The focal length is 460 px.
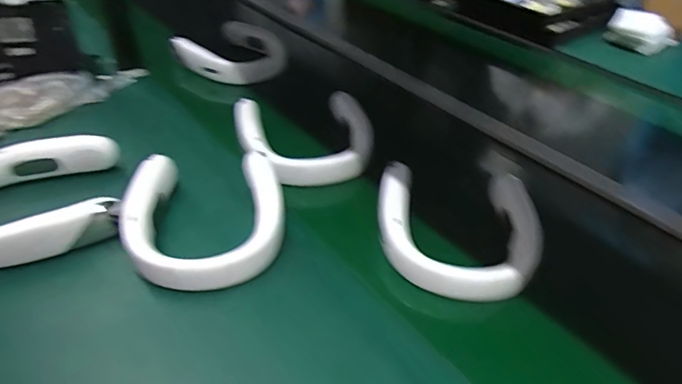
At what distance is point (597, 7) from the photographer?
125.6 centimetres

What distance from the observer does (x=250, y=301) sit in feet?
1.718

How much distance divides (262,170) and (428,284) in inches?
9.90

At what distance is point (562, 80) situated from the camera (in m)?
1.565

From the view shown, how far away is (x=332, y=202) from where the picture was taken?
685 millimetres

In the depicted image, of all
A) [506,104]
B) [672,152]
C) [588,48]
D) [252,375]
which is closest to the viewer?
[252,375]

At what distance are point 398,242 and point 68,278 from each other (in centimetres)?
37.8

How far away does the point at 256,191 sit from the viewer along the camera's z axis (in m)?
0.567

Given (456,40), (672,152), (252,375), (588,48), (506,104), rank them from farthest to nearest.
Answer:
(506,104) > (456,40) > (672,152) > (588,48) > (252,375)

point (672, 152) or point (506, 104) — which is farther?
point (506, 104)

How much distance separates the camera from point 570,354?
1.613 feet

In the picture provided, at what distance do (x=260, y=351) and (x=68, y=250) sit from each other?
9.97 inches

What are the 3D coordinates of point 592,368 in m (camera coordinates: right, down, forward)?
(0.265, 0.186, 0.481)

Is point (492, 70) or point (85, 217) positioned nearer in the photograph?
point (85, 217)

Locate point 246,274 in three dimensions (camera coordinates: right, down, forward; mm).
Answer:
(-105, 92, 507)

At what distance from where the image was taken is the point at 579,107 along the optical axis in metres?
1.657

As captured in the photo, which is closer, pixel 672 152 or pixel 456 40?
pixel 672 152

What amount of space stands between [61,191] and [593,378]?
699 millimetres

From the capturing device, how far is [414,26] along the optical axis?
1523 mm

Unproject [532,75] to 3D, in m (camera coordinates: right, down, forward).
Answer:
(0.669, -0.408, 1.596)

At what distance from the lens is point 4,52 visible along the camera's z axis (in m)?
0.777

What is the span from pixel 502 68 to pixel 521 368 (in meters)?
1.326

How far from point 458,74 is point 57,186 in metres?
1.428
